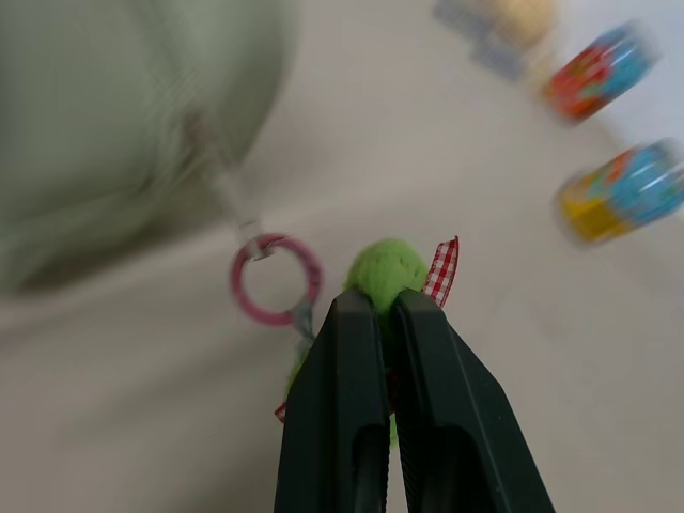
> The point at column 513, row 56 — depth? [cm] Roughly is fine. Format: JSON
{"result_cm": 48}
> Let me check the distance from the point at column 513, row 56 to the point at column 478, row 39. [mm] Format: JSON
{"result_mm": 51}
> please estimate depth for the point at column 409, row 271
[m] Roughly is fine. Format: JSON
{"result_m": 0.09}
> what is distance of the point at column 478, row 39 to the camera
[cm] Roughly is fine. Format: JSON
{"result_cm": 46}
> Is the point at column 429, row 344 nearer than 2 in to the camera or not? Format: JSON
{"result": false}
